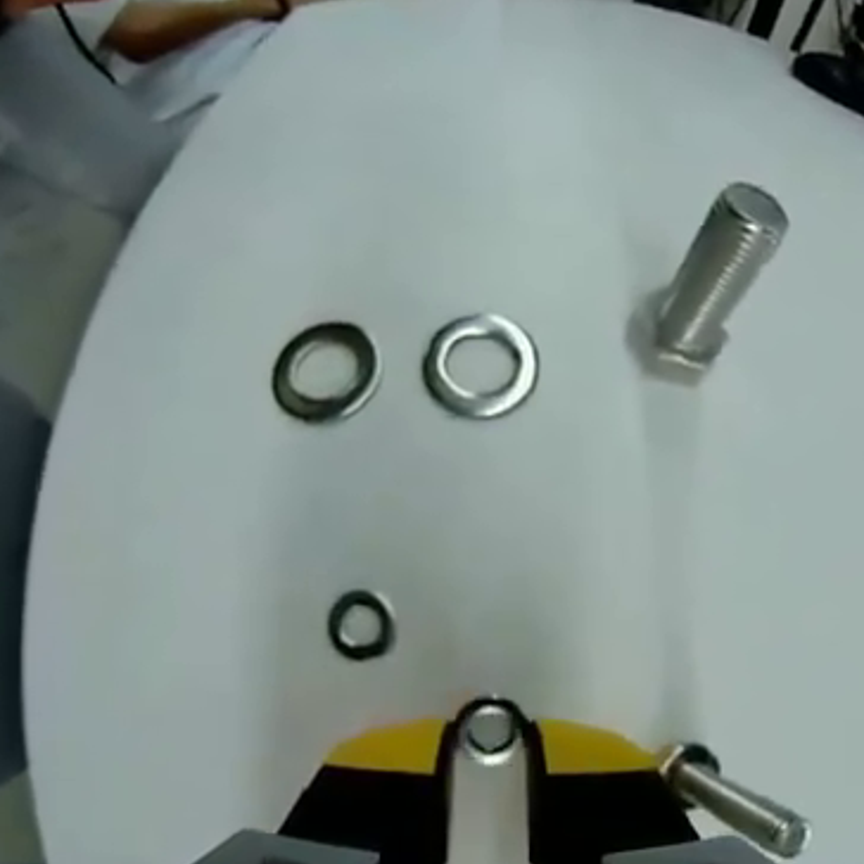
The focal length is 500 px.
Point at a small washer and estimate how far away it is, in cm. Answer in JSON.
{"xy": [485, 326], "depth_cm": 15.3}
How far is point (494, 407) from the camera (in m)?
0.146
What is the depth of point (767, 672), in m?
0.126
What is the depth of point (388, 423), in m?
0.145
